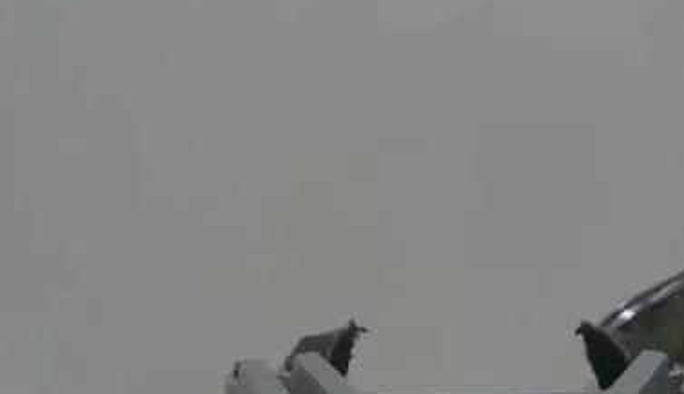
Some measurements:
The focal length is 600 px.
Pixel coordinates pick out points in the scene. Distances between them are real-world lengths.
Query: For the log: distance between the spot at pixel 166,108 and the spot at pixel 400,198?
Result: 275 millimeters
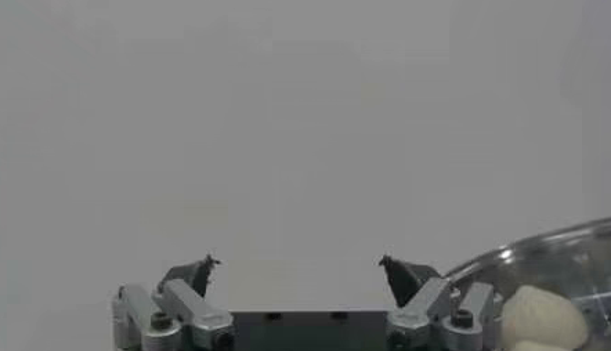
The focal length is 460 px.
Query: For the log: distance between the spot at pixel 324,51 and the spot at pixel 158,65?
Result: 245 millimeters
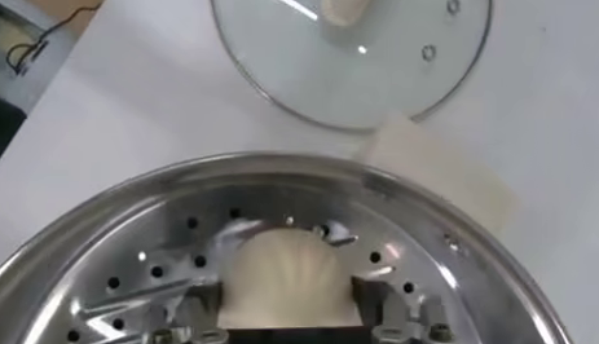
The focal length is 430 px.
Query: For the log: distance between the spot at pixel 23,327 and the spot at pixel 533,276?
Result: 442 millimeters
